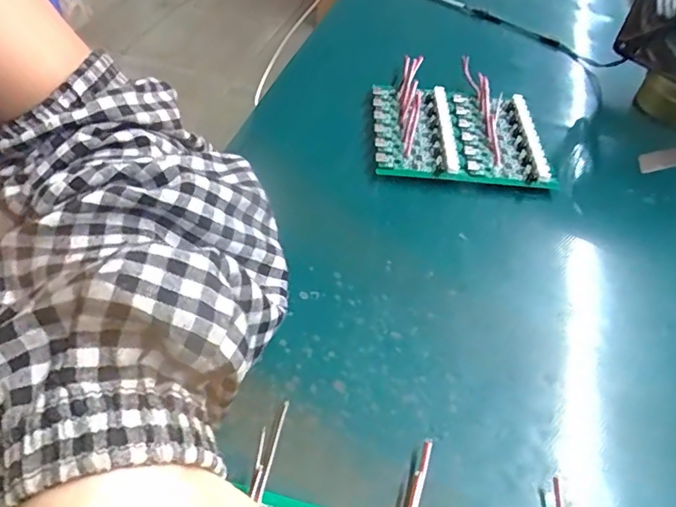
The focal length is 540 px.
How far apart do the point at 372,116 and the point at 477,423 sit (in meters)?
0.231

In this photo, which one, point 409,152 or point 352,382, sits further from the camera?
point 409,152

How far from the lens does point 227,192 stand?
24.6 centimetres

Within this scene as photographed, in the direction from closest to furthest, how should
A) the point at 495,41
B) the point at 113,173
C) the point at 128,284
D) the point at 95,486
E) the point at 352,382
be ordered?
the point at 95,486 → the point at 128,284 → the point at 113,173 → the point at 352,382 → the point at 495,41

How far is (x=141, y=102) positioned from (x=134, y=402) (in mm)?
165

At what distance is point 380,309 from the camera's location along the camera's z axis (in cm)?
29.8

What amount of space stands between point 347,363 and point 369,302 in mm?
38

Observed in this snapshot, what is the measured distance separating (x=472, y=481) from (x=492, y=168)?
208 millimetres

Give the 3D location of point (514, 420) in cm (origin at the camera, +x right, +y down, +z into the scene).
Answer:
(8.5, 8.0, 26.2)

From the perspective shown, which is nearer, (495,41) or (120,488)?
(120,488)

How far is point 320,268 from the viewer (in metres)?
0.315

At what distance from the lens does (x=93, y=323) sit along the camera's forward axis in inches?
6.47

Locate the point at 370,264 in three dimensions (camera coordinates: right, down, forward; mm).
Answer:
(19, 6, 319)

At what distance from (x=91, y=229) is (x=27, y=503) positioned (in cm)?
11.3

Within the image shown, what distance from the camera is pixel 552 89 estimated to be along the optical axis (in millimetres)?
446

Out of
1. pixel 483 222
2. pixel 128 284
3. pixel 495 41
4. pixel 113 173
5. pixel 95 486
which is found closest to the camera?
pixel 95 486

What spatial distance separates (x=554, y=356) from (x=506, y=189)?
0.419 feet

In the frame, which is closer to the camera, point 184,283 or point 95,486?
point 95,486

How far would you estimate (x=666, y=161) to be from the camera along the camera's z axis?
39.1 centimetres

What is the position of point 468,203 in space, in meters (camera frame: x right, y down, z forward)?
(0.088, -0.034, 0.365)

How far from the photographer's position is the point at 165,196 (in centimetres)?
22.5

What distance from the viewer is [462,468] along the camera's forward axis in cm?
24.8

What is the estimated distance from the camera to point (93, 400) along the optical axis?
0.158 metres
